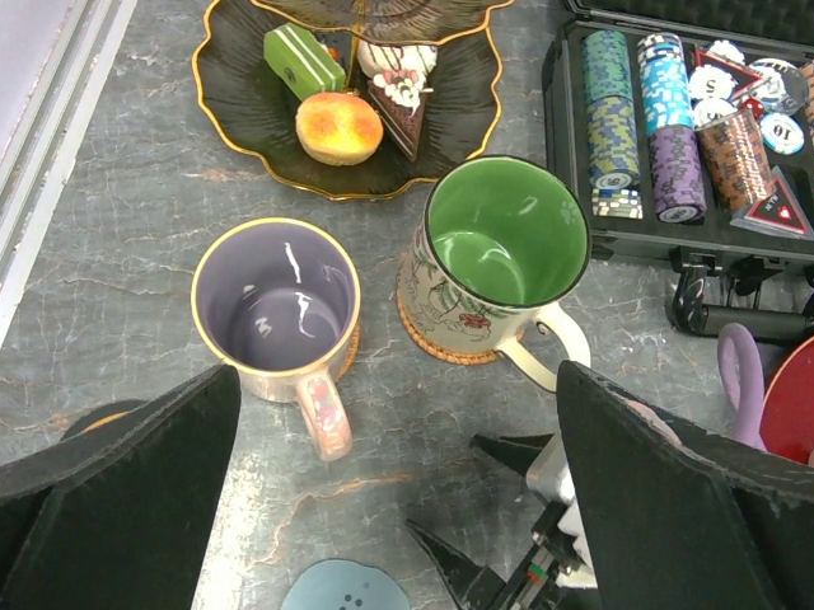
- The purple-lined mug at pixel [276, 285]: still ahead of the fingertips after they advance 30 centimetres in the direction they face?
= no
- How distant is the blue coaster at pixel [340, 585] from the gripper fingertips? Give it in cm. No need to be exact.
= 27
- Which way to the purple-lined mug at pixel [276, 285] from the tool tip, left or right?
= left
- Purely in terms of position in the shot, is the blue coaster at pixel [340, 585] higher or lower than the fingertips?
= lower
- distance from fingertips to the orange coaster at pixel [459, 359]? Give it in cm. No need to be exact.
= 27
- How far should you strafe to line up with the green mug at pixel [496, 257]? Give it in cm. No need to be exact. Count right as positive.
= +8
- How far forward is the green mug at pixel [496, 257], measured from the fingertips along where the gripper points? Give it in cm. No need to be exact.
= 22
